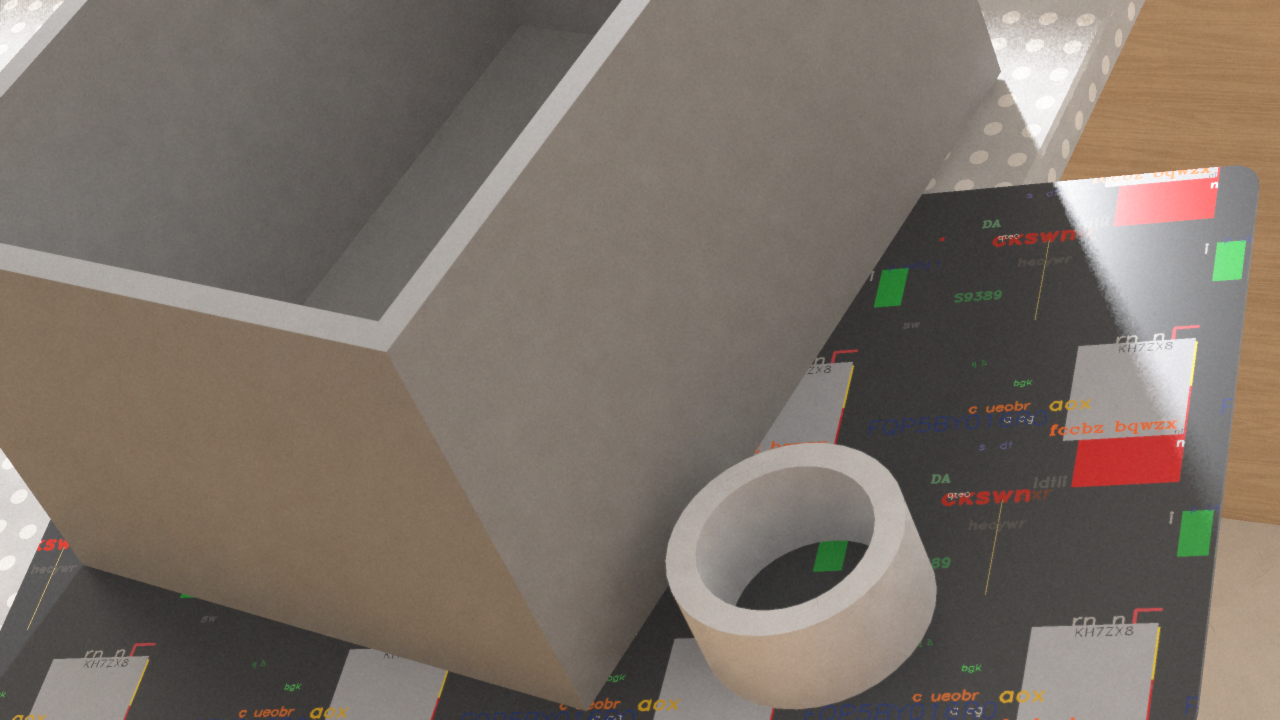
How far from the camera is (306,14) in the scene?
1446mm

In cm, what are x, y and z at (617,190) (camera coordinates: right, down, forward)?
(-0.9, -6.8, 118.9)

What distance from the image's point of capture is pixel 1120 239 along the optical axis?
4.339 ft

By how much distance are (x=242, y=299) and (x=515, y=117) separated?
414 millimetres

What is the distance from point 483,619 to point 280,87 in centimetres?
34.5

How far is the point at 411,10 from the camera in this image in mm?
1510

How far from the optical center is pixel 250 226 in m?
1.44

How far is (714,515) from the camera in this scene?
1.22m

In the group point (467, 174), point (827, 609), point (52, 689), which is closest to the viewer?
point (827, 609)

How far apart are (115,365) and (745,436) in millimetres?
276

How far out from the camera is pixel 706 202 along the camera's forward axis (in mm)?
1242

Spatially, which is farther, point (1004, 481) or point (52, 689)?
point (52, 689)

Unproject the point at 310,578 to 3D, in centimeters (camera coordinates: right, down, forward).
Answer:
(-14.2, 9.4, 127.7)

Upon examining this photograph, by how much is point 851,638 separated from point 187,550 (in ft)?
1.07

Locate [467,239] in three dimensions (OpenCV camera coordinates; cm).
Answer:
(-6.5, -4.6, 111.8)

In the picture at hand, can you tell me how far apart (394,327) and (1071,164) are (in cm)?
84.3

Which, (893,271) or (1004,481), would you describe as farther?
(893,271)

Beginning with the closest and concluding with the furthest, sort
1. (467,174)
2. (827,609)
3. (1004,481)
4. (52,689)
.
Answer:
(827,609), (1004,481), (52,689), (467,174)

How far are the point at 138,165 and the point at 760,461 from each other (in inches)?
13.46

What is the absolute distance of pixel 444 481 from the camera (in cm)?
114.2

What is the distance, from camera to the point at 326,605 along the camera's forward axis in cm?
129.0

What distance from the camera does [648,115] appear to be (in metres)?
1.20
